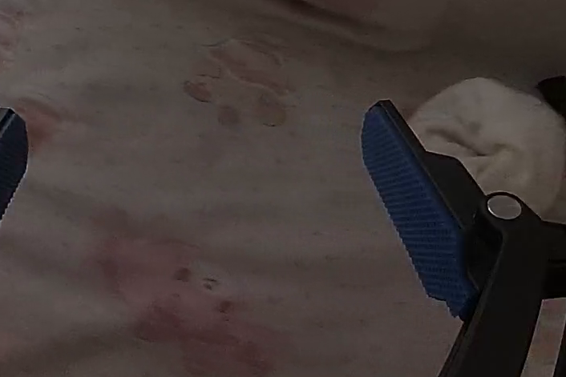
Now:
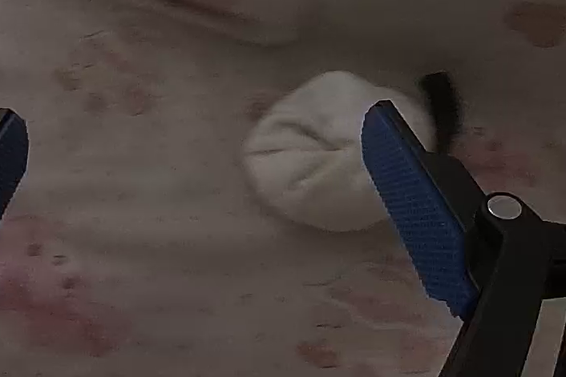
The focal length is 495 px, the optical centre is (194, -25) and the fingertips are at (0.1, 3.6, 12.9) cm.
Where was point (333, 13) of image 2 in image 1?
[468, 20]
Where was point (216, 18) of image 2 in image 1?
[348, 26]
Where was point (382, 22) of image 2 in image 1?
[516, 29]
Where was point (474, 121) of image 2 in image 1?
out of view
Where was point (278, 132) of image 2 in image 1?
[428, 140]
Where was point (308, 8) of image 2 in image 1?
[444, 15]
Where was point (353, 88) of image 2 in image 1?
[498, 94]
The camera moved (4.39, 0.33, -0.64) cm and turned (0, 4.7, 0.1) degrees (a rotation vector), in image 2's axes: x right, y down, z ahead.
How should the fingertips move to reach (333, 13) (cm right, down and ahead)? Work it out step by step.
Match in image 1: (468, 20)
Lens distortion: too large to triangulate
Estimated depth ≈ 20.1 cm
Right of the camera ≈ 5.8 cm
Down from the camera ≈ 1.6 cm
From the fingertips = (right, down, depth) - fingertips = (5.8, 1.6, 20.1) - (0.1, 3.6, 12.9) = (5.7, -2.0, 7.2) cm
Between the fingers? no
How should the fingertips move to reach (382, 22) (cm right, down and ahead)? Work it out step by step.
Match in image 1: (516, 29)
Lens distortion: too large to triangulate
Estimated depth ≈ 19.4 cm
Right of the camera ≈ 7.8 cm
Down from the camera ≈ 2.0 cm
From the fingertips = (right, down, depth) - fingertips = (7.8, 2.0, 19.4) - (0.1, 3.6, 12.9) = (7.7, -1.6, 6.5) cm
Between the fingers? no
